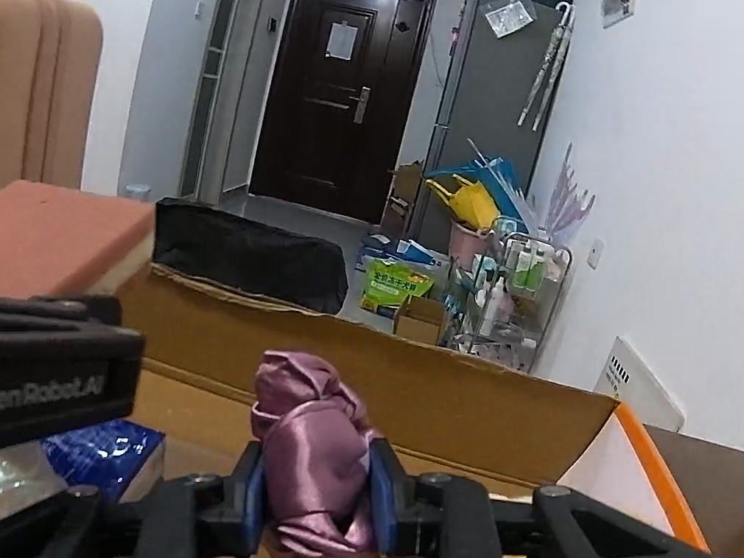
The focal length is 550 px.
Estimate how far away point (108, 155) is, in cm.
248.4
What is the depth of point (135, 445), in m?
0.221
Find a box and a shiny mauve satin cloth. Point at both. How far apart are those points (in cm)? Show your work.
Box: at (421, 321), depth ≈ 203.7 cm
Shiny mauve satin cloth: at (311, 424), depth ≈ 12.2 cm
Gap in the image plane ≈ 38.5 cm
Depth gap = 203.7 - 12.2 = 191.5 cm
Straight-line distance = √(gap in the image plane² + depth gap²) = √(38.5² + 191.5²) = 195.3 cm
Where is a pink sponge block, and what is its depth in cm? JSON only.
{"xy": [29, 241], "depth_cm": 15.9}
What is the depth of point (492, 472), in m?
0.301
